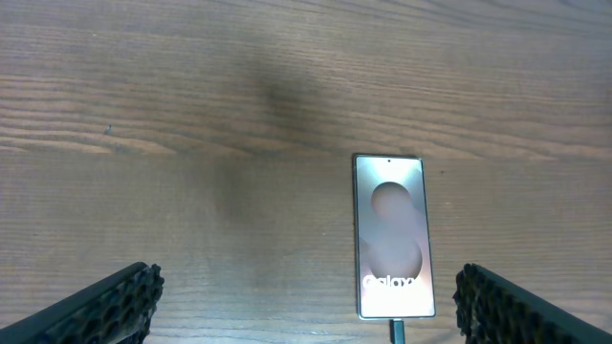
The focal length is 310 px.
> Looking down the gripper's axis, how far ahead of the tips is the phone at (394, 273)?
160 millimeters.
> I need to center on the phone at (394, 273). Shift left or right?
Right.
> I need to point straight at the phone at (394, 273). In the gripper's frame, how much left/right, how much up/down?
85 millimeters to the right, then 152 millimeters down.
